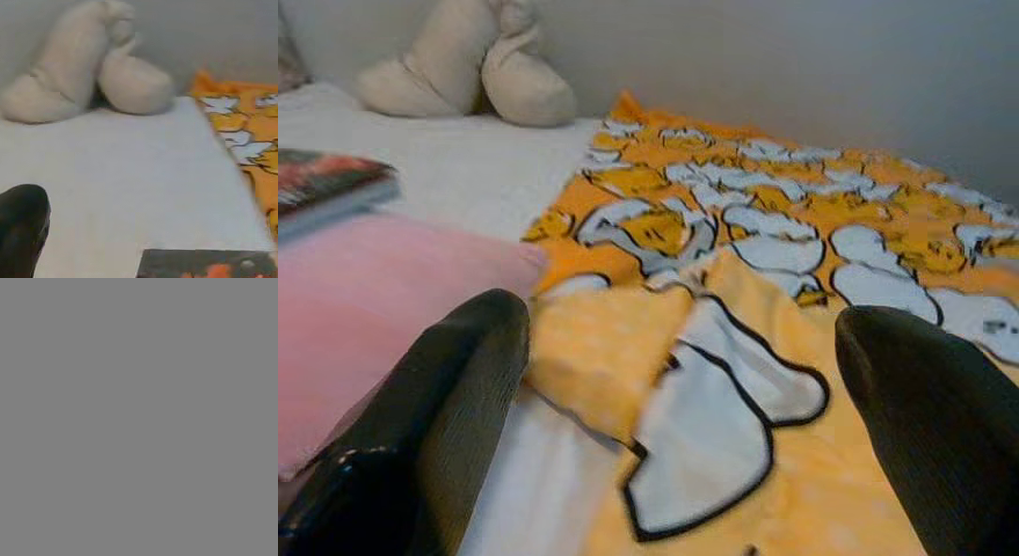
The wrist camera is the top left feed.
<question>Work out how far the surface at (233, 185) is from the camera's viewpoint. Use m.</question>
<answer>0.678</answer>
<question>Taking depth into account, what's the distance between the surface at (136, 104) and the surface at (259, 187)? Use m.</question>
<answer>0.499</answer>
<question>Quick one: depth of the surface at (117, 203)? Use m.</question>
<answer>0.636</answer>
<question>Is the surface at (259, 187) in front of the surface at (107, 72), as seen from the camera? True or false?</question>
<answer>true</answer>
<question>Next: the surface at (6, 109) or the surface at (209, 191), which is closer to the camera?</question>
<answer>surface at (209, 191)</answer>
